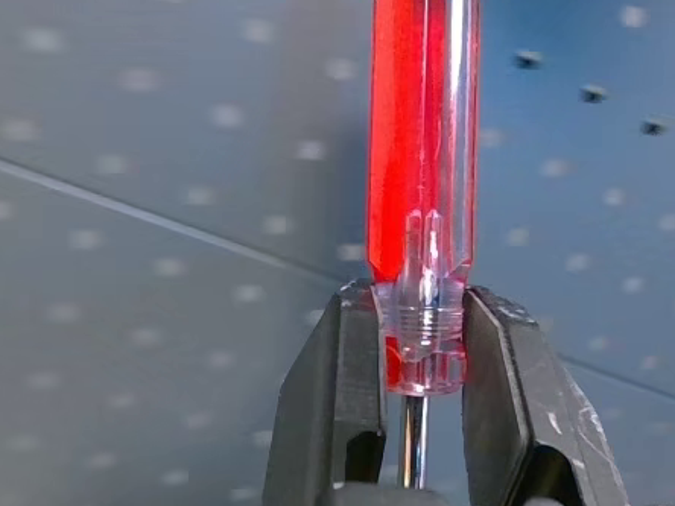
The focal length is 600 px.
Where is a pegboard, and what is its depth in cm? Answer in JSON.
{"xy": [125, 134], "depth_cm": 17.3}
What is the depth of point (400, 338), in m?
0.118
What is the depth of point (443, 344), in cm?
11.9
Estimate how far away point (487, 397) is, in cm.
10.0
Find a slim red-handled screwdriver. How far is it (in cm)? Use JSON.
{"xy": [421, 134], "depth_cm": 12.0}
